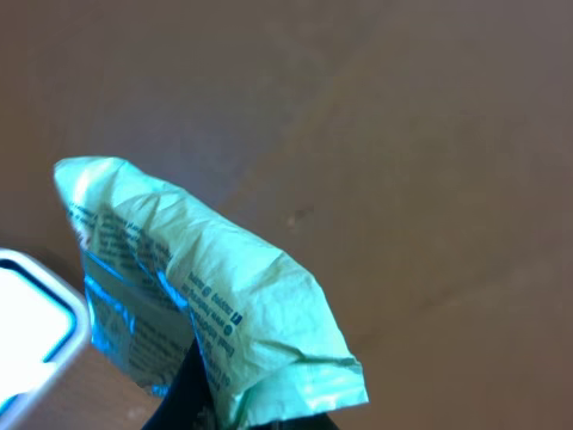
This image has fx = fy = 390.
Q1. Which object, pixel (x=246, y=135) or pixel (x=42, y=170), has more distance to the camera?
A1. Pixel (x=42, y=170).

Q2. Is the camera more than 100 mm away from pixel (x=48, y=320)? True or false?
A2. True.

Q3. From this vantage point, how far off is pixel (x=290, y=19)?
A3. That's 185 mm.

Q4. is pixel (x=373, y=368) more distant from the lens than pixel (x=24, y=375)
True or false?
A4. True.

Q5. i need the depth for pixel (x=247, y=111)
A5. 214 mm.

Q6. I want to know how far pixel (x=246, y=135) is from pixel (x=42, y=170).
A6. My estimate is 172 mm.

